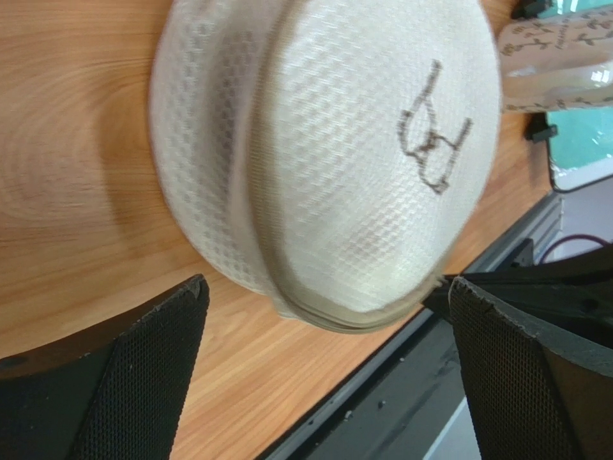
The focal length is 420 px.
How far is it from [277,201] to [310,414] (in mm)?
171

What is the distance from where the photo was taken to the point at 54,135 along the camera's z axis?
0.14m

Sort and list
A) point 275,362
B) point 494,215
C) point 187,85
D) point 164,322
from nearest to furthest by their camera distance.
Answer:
point 164,322 < point 187,85 < point 275,362 < point 494,215

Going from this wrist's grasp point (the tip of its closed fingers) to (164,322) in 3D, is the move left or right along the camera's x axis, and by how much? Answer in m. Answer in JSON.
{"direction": "left", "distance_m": 0.045}

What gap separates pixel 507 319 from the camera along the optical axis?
0.10 m

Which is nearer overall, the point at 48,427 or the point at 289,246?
the point at 48,427

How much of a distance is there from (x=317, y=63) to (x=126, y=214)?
8.9cm

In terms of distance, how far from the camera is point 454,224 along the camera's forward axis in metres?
0.22

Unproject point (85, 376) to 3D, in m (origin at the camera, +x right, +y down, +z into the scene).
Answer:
(-0.040, 0.027, 0.076)

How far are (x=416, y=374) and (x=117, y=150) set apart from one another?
29.5 centimetres

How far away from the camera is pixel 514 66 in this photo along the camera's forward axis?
372mm

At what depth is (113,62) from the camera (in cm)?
14.9

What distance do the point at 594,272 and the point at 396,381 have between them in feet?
0.58

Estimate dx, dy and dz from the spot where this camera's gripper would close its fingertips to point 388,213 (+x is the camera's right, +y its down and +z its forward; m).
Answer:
(0.027, -0.028, 0.024)

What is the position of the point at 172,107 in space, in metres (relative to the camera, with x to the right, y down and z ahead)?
(-0.046, -0.042, 0.145)

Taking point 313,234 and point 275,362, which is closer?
point 313,234

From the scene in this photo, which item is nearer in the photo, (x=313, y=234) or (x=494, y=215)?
(x=313, y=234)

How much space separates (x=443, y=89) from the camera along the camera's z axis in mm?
181

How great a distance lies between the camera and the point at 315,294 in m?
0.16

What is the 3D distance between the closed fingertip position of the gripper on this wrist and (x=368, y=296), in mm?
37

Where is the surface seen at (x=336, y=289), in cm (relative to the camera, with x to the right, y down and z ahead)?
(1.2, 2.4, 16.3)

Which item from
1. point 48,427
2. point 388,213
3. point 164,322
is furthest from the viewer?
point 388,213

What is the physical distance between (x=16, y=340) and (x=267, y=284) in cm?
8.2

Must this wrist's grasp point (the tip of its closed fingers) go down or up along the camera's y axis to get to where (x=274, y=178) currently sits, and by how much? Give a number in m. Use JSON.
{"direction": "up", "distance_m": 0.037}

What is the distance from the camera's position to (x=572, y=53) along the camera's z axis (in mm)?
337

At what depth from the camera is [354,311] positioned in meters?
0.17

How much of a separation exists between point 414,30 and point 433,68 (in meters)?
0.02
